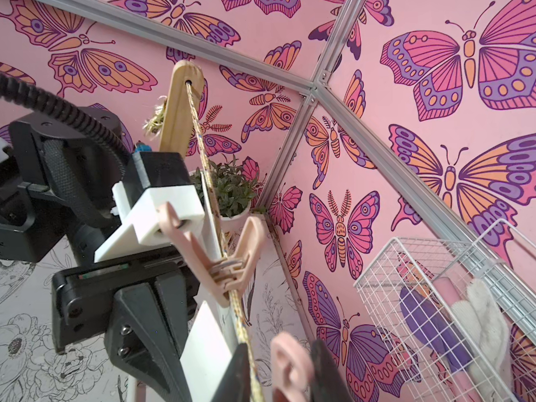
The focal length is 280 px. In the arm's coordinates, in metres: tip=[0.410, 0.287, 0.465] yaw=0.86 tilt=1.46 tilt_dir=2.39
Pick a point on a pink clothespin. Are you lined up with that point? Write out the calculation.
Pink clothespin: pixel (224, 275)
Where the gripper would land if it went straight down: (281, 359)
Offset right in the image ≈ -0.023 m
Offset up in the image ≈ 0.041 m
Image right, in the arm's axes = (cos(yaw), sin(yaw)) = (cos(0.86), sin(0.86)) = (0.652, 0.758)
Image up, in the arm's axes = (-sin(yaw), cos(yaw)) = (-0.758, 0.652)
Move = offset right × image right + offset up × image up = -0.023 × (0.652, 0.758) + 0.041 × (-0.758, 0.652) = (-0.046, 0.009) m
New position = tip + move = (0.410, 0.287) + (-0.046, 0.009) = (0.364, 0.296) m
Distance to move = √((-0.046)² + 0.009²) = 0.047 m
Lined up (within 0.02 m)? 0.047 ≥ 0.02, so no
